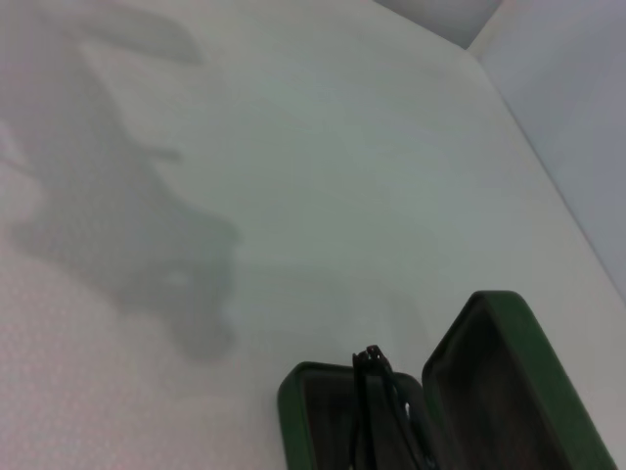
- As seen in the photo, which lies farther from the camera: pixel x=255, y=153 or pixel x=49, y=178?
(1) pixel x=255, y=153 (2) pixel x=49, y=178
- (1) pixel x=255, y=153
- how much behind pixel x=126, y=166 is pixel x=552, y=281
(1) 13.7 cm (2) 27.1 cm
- (1) 13.7 cm
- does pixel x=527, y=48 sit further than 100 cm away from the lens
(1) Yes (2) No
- (2) No
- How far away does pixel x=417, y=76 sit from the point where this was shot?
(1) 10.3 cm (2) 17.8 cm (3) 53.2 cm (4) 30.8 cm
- (3) 53.2 cm
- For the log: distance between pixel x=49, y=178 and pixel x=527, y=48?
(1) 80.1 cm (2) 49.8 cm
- (2) 49.8 cm
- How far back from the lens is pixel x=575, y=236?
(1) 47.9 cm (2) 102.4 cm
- (1) 47.9 cm
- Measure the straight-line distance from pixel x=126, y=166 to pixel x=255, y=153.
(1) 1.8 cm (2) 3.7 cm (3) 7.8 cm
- (3) 7.8 cm
